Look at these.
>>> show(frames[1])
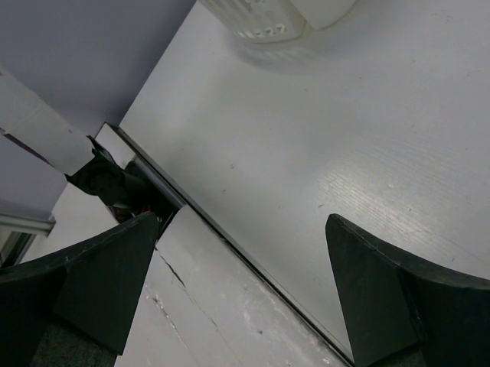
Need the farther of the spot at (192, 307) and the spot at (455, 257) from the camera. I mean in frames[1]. spot at (192, 307)
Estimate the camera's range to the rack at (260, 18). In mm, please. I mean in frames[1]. 435
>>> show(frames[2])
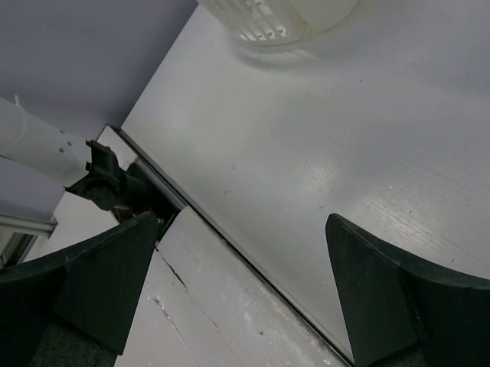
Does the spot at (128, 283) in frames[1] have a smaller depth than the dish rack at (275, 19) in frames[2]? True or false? True.
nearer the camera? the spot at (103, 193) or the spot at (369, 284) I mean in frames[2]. spot at (369, 284)
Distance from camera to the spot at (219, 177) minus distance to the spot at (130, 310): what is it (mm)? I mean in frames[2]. 366
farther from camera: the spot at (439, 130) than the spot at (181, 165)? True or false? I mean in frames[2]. False.
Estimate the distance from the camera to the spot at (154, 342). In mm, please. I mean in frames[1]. 453
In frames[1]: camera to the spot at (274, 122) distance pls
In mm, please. 452
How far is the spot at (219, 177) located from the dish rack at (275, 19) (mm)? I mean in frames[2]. 248
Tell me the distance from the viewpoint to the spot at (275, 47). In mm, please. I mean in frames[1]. 499
